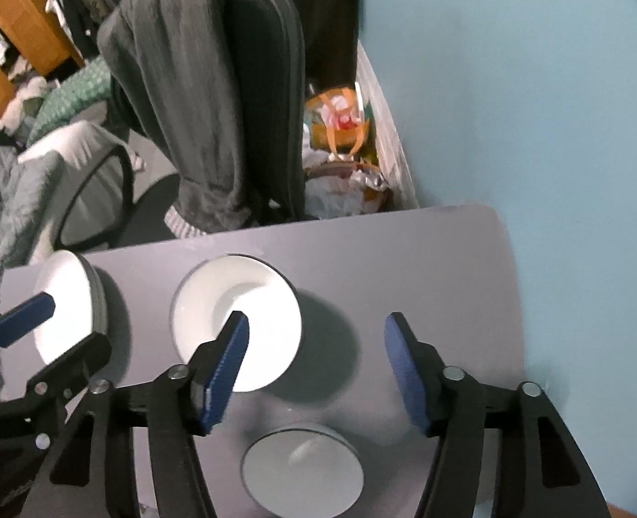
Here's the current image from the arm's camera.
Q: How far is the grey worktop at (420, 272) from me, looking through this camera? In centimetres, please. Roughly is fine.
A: 29 cm
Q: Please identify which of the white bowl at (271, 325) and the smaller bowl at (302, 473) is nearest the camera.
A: The smaller bowl
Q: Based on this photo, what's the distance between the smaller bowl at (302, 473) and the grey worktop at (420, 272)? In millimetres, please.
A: 234 mm
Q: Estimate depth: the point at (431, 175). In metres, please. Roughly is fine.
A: 0.50 m
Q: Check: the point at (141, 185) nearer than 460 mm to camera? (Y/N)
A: N
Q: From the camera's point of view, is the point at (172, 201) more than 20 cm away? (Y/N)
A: Y
